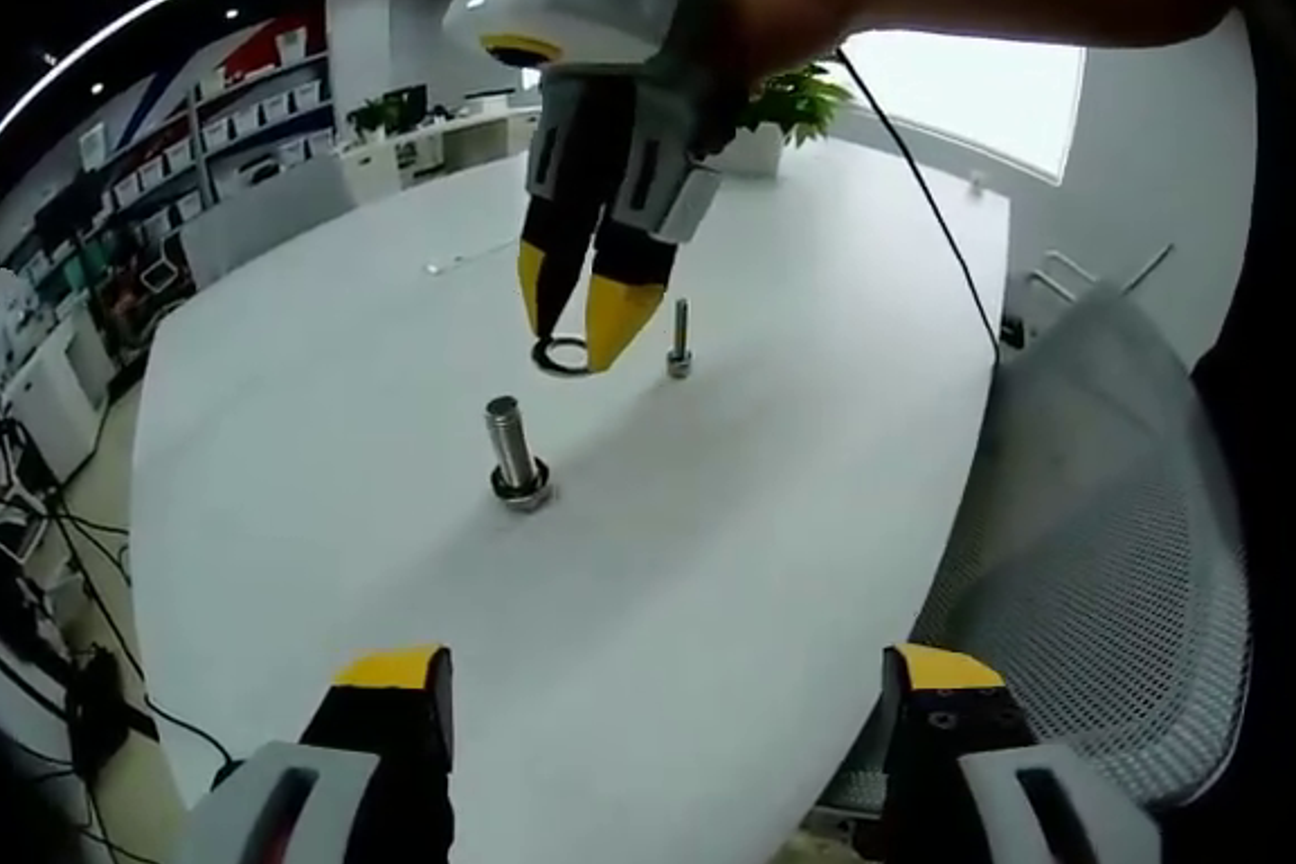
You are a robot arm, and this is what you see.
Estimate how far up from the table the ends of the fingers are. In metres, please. ~0.093 meters
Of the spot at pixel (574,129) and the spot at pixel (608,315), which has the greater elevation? the spot at pixel (574,129)
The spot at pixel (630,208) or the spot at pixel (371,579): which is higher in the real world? the spot at pixel (630,208)
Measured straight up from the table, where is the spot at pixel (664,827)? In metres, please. ~0.000 meters
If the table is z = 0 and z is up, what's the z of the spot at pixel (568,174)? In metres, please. ~0.170 meters
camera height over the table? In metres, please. ~0.216 meters
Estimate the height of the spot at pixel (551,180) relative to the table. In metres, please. ~0.168 meters
